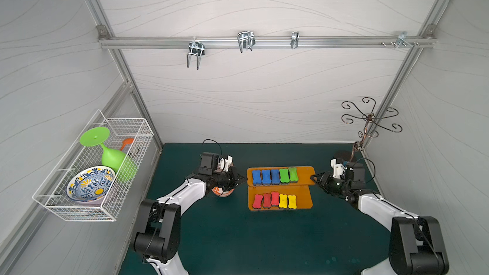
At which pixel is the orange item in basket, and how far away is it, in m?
(126, 141), 0.783 m
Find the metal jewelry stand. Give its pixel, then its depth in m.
(370, 121), 0.899 m
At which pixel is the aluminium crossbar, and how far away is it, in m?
(396, 42), 0.794 m
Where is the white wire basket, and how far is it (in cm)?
(101, 173), 64.0 cm
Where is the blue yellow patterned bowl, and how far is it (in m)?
(92, 184), 0.640 m
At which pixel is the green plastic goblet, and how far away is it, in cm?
(96, 136), 59.2 cm
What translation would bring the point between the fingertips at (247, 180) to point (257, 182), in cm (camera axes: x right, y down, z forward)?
4.4, 0.8, -2.8
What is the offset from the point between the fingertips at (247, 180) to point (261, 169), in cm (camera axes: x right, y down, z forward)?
6.0, -4.5, 0.8
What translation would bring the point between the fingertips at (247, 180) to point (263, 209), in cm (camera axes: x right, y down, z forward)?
7.0, 14.0, 6.5
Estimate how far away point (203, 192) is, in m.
0.675
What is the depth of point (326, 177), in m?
0.819
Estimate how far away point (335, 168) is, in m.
0.863
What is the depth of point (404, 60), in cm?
90.2
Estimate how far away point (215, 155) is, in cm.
77.0
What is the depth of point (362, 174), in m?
0.726
